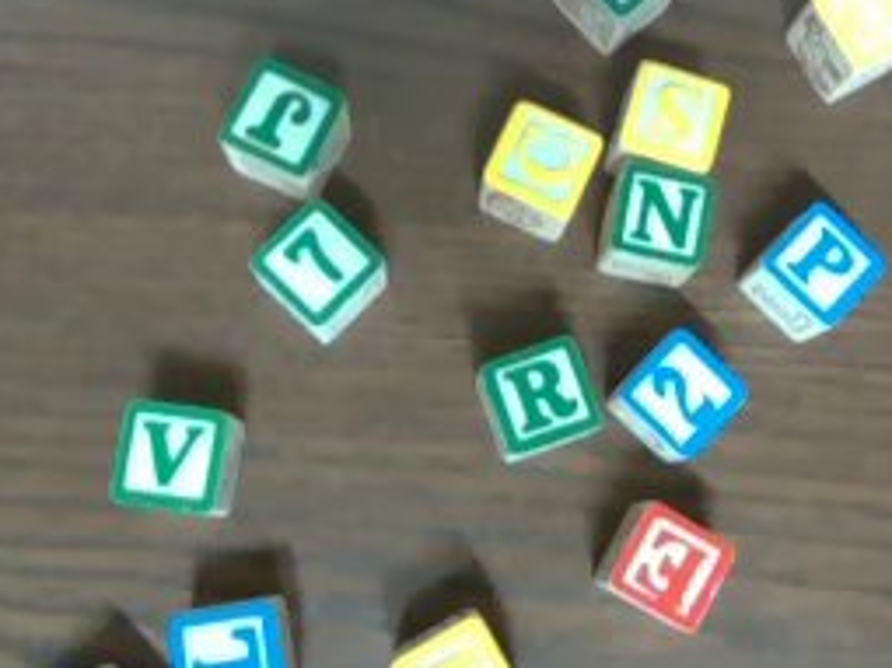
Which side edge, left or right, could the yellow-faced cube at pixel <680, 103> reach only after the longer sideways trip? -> left
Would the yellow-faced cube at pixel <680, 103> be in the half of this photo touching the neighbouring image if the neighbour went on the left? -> no
